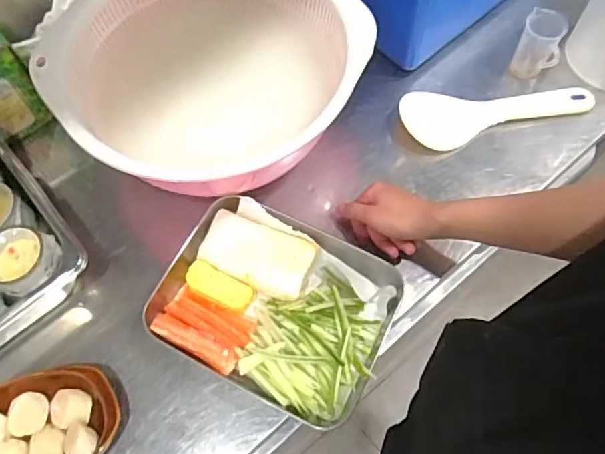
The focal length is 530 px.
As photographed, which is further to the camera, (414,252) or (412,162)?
(412,162)

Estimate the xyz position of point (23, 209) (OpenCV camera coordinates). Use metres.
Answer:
(-0.344, -0.021, 0.654)

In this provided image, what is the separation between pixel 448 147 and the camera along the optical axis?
2.343ft

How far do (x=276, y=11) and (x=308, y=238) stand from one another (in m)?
0.319

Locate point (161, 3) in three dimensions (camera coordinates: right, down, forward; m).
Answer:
(-0.187, -0.297, 0.706)

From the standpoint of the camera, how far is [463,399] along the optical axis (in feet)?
1.147

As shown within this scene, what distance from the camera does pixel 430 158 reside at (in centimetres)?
72.0

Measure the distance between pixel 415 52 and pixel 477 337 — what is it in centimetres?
69.7

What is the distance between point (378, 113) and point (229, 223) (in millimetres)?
273

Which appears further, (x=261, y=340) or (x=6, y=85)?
(x=6, y=85)

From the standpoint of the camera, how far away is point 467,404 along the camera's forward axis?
0.344m

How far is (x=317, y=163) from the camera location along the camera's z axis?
0.712 m

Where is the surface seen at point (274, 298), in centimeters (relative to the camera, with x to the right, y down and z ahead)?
(-3.3, 8.4, 62.2)

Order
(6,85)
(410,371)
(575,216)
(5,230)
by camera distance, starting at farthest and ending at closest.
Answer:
(410,371) → (6,85) → (5,230) → (575,216)

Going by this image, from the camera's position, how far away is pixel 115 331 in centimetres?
62.5

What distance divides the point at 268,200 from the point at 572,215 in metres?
0.352

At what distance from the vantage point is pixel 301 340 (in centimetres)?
57.6

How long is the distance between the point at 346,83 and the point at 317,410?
1.182 feet

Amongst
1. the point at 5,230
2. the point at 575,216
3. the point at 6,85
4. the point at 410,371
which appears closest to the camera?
the point at 575,216

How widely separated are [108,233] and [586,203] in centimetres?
54.9

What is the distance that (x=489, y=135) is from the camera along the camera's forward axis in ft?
2.406

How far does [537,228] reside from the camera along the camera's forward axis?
51.7 centimetres
